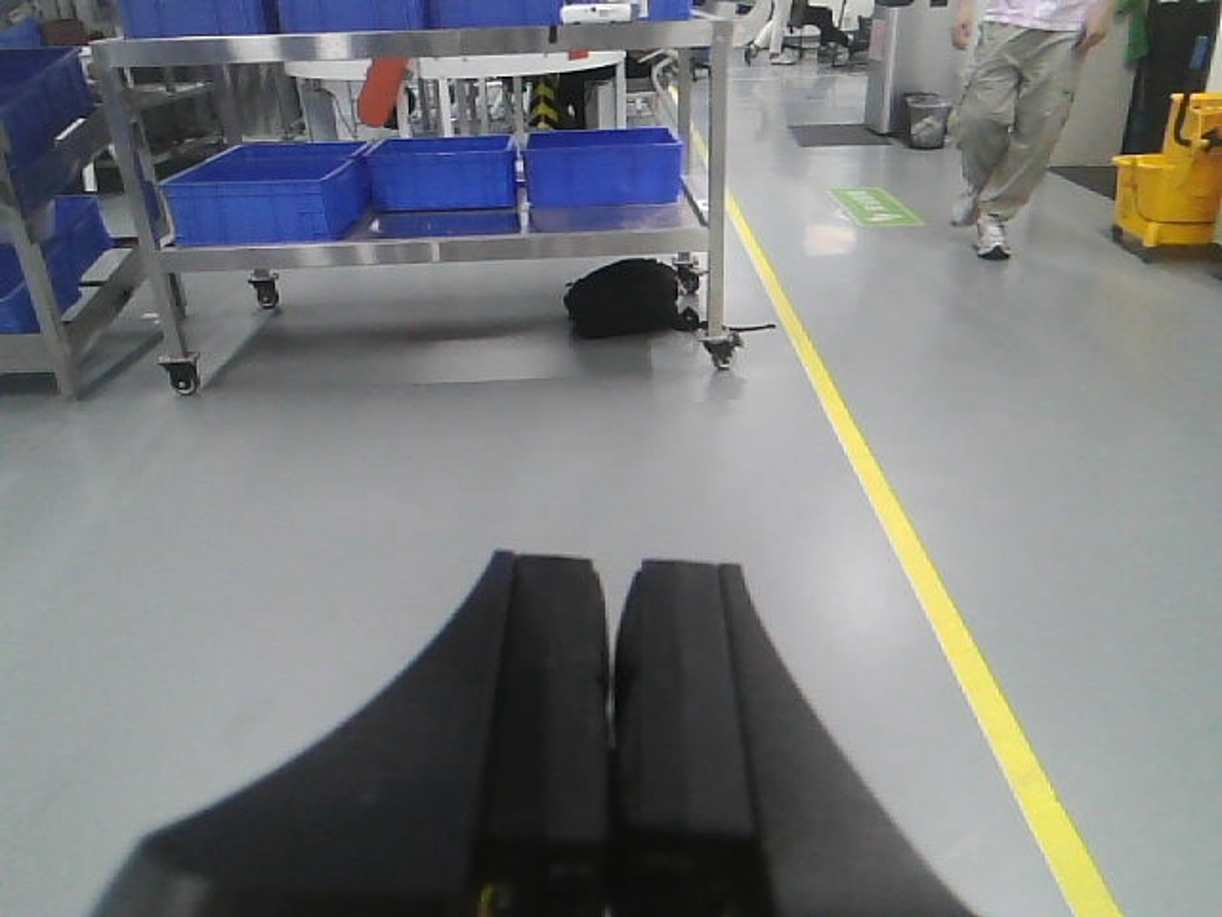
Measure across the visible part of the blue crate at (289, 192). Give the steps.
Actual span ~ 51.6 cm
Edges: (167, 196), (369, 191)
Apparent span = sqrt((369 - 167)**2 + (196 - 191)**2) = 202 px
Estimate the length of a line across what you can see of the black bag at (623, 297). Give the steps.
Actual span ~ 32.4 cm
Edges: (566, 302), (678, 294)
Apparent span = sqrt((678 - 566)**2 + (302 - 294)**2) = 112 px
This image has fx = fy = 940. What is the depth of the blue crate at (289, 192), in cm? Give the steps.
Distance = focal length * actual span / apparent span = 940 * 51.6 / 202 = 240.1 cm
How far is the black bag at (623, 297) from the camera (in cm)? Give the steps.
Distance = focal length * actual span / apparent span = 940 * 32.4 / 112 = 271.9 cm
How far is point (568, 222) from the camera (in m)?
2.456
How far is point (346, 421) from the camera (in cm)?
226.4
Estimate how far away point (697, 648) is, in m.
0.096
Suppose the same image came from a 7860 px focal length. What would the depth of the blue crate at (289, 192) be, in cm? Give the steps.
Distance = focal length * actual span / apparent span = 7860 * 51.6 / 202 = 2007.8 cm
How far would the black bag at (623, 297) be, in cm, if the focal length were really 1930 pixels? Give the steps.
Distance = focal length * actual span / apparent span = 1930 * 32.4 / 112 = 558.3 cm
